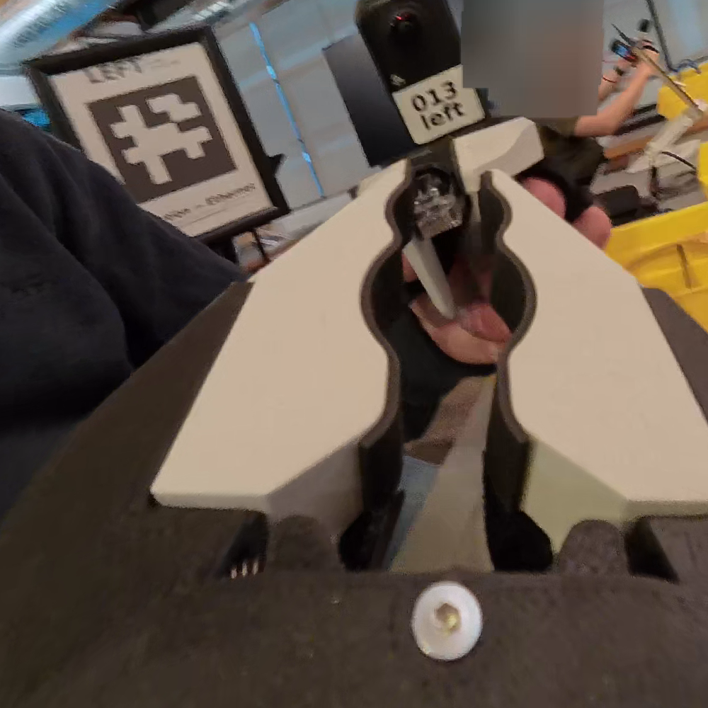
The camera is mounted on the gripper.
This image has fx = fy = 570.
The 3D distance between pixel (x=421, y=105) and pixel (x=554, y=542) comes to 24.4 centimeters.
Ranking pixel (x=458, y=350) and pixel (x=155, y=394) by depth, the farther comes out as pixel (x=458, y=350).
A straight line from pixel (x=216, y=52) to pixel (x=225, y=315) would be 86.8 centimeters long.
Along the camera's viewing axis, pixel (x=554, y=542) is 7.8 centimeters out.
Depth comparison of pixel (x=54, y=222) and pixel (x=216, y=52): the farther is pixel (x=216, y=52).
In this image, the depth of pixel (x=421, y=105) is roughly 27.0 centimeters.
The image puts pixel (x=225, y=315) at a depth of 9.2 centimeters.
